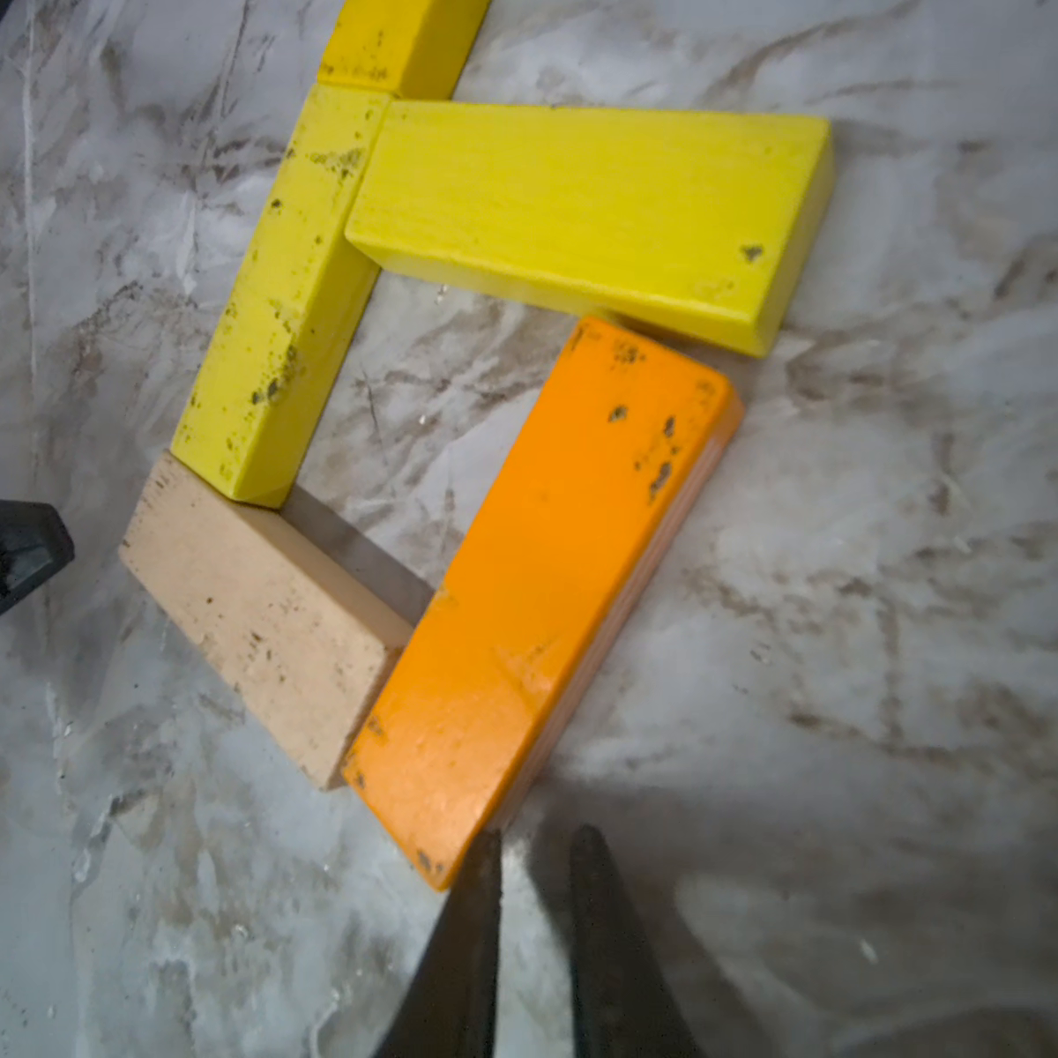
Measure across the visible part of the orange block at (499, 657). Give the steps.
Real size: about 8.5 cm
Edges: (396, 841), (671, 351)
Size in pixels = sqrt((671 - 396)^2 + (841 - 351)^2) = 562 px
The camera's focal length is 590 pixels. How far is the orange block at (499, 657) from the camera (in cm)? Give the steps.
Distance from the camera = focal length * real size / size in pixels = 590 * 8.5 / 562 = 8.9 cm
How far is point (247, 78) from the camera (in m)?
0.179
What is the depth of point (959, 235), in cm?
8.5
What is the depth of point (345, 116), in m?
0.131
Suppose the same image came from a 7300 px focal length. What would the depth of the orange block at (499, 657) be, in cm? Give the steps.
Distance from the camera = focal length * real size / size in pixels = 7300 * 8.5 / 562 = 110.4 cm
